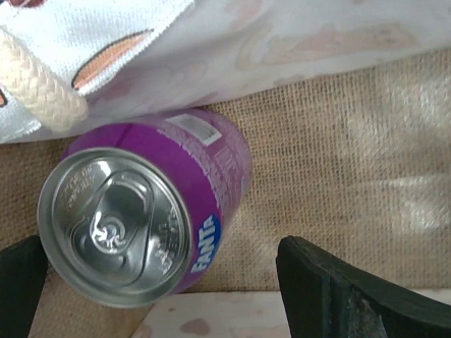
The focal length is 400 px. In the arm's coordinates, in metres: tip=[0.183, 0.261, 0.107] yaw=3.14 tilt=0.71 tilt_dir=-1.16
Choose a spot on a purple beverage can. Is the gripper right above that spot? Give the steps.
Purple beverage can: pixel (141, 199)
Where the gripper would land: (162, 243)
Offset right in the picture: about 0.002 m
Offset up in the picture: about 0.023 m
Picture right, in the arm's axes = (cos(yaw), sin(yaw)) = (cos(3.14), sin(3.14)) = (-1.000, 0.002)
Picture up, in the arm's axes = (-sin(yaw), cos(yaw)) = (-0.002, -1.000)
Move = offset right * picture right + offset up * picture up = 0.002 * (-1.000, 0.002) + 0.023 * (-0.002, -1.000) = (-0.002, -0.023) m
New position = tip + move = (0.183, 0.261) + (-0.002, -0.023) = (0.181, 0.238) m
Distance to move = sqrt((-0.002)^2 + (-0.023)^2) = 0.023 m
Lined up (within 0.02 m)? 0.023 >= 0.02, so no
